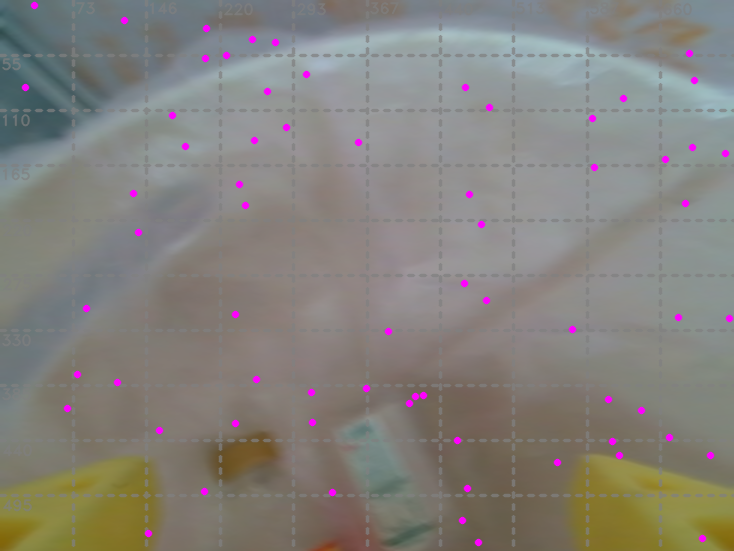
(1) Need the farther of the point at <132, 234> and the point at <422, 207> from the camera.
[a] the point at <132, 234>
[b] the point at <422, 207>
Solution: b
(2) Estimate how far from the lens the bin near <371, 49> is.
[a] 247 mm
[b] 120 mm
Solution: b
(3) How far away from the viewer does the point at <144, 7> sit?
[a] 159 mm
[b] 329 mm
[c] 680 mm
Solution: b
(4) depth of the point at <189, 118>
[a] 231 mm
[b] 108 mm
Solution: b
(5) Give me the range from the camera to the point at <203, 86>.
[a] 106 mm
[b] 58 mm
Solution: a
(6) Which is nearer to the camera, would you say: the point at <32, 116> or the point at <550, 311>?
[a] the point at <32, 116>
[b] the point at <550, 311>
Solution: b
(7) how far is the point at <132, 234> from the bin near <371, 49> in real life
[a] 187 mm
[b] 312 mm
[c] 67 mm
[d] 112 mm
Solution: c
